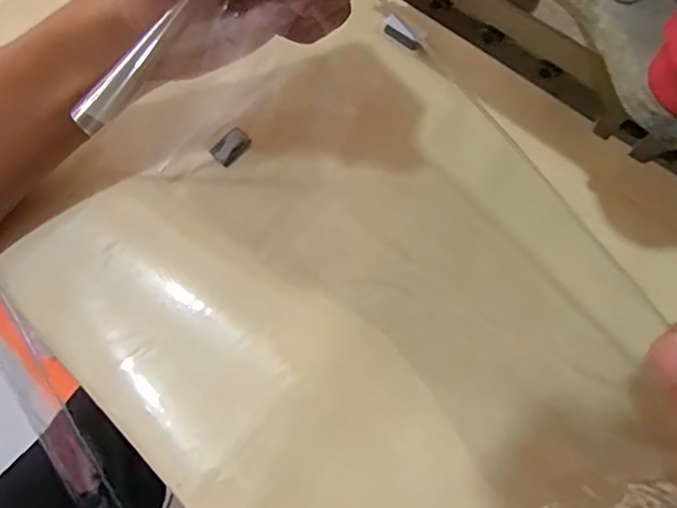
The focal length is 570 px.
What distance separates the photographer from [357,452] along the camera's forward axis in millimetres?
275

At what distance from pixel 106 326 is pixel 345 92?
7.19 inches

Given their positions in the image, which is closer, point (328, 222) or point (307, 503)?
point (307, 503)

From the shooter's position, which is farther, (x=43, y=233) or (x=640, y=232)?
(x=640, y=232)

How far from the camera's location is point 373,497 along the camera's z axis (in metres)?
0.270

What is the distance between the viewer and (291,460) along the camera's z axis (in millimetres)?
272

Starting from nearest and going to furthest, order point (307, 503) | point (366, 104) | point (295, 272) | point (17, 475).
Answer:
point (307, 503)
point (295, 272)
point (366, 104)
point (17, 475)

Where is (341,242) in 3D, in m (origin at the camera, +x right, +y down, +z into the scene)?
(0.000, -0.007, 0.303)

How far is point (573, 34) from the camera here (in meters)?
0.234

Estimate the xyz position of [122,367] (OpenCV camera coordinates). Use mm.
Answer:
(-103, 54, 272)

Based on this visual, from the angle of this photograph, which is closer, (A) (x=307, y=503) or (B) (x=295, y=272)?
(A) (x=307, y=503)

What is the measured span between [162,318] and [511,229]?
187 mm

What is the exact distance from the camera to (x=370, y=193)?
1.031ft

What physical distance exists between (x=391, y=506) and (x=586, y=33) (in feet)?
0.684

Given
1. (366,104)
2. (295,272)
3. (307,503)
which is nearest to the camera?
(307,503)

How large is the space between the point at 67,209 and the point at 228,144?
9.5 centimetres

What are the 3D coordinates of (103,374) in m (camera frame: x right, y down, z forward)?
(-0.112, 0.057, 0.271)

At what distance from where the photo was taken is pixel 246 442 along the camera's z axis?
0.888 ft

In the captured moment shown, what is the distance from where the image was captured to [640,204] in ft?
1.104

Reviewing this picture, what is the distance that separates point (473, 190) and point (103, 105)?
20.9cm

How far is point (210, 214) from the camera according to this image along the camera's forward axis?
0.983 ft

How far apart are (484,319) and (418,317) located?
0.033 metres

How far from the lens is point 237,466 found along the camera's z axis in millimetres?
268
